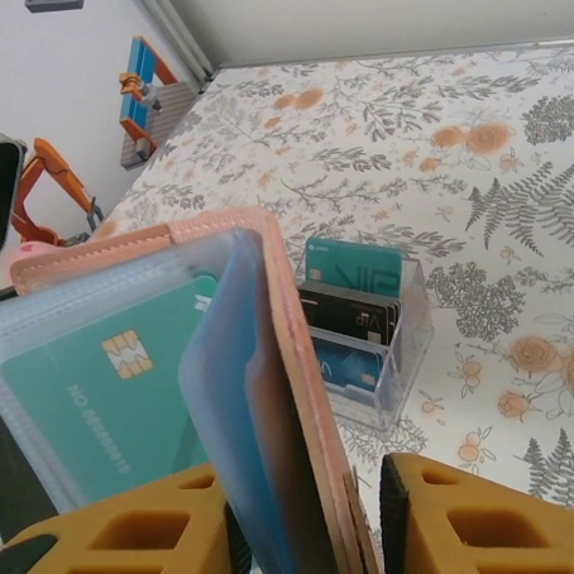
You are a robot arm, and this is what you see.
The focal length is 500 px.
fingertip line-up move for the teal credit card at (x=111, y=388):
left: 5 centimeters and up: 0 centimeters
the teal credit card at (x=111, y=388) ahead of fingertips along the gripper's axis:
2 centimeters
